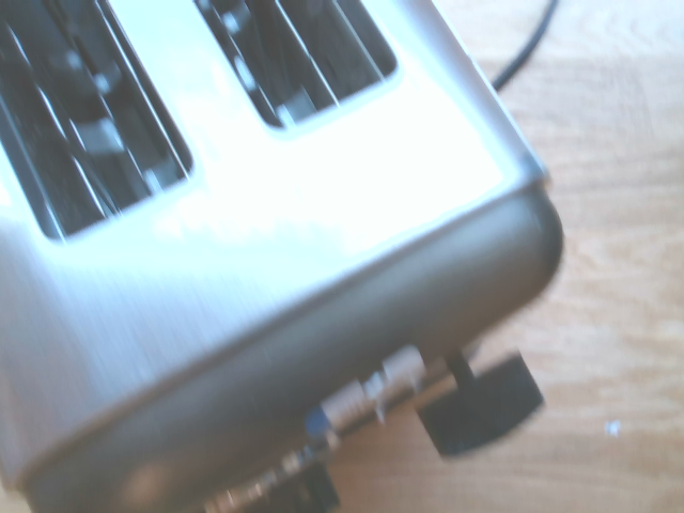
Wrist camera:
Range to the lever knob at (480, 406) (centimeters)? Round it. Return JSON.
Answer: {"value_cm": 19}
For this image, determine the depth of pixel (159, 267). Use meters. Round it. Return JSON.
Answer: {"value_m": 0.14}
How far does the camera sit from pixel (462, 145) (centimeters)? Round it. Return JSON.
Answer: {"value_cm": 15}
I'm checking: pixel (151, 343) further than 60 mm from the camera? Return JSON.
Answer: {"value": true}
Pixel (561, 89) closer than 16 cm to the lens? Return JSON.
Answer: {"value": false}
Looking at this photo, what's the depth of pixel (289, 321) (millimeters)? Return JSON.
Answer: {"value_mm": 143}
